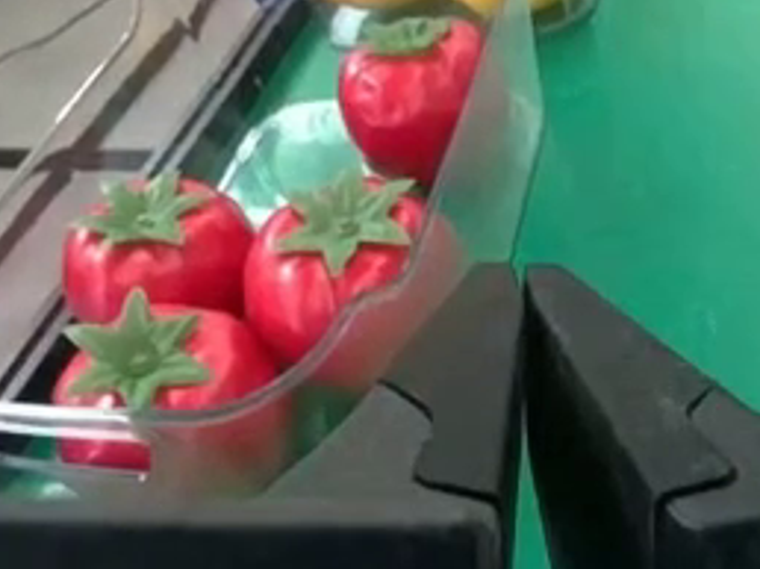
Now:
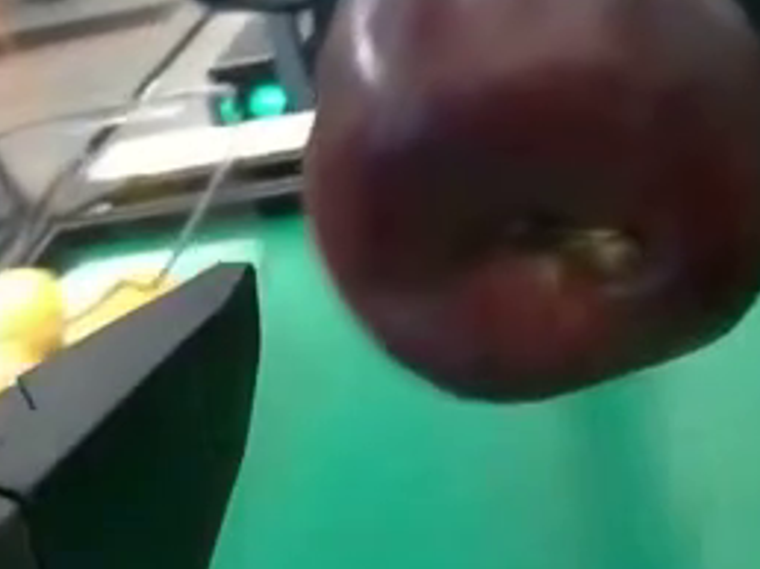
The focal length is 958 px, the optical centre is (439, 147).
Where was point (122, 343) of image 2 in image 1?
on the gripper
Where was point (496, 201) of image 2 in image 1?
moved
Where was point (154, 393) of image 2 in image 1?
on the gripper
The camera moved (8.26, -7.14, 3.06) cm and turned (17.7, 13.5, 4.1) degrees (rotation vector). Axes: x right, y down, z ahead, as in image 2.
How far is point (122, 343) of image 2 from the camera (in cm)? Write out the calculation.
In image 1: it moves with the camera, so can't triangulate
Estimated depth ~ 8.1 cm
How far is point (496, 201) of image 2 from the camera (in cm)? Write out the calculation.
In image 1: it moved, so can't triangulate
Estimated depth ~ 10.2 cm
